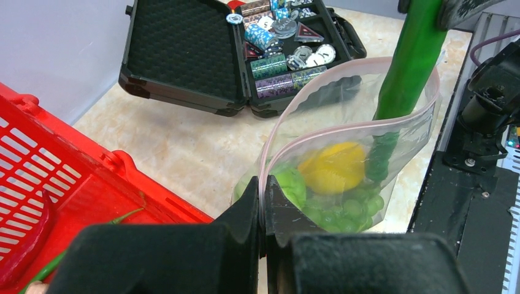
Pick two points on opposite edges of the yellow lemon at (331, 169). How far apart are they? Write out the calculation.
Real size ≈ 3.8 cm
Endpoints: (305, 179), (364, 159)
Size in the image = sqrt((364 - 305)^2 + (179 - 159)^2) = 62 px
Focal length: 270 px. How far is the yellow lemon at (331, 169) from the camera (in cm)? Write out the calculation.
Depth = focal length * real size / size in the image = 270 * 3.8 / 62 = 16.5 cm
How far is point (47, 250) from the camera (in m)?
0.451
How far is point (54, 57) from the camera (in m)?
0.554
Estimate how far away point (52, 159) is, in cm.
47.2
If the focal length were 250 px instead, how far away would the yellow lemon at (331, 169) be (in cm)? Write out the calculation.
Depth = focal length * real size / size in the image = 250 * 3.8 / 62 = 15.3 cm
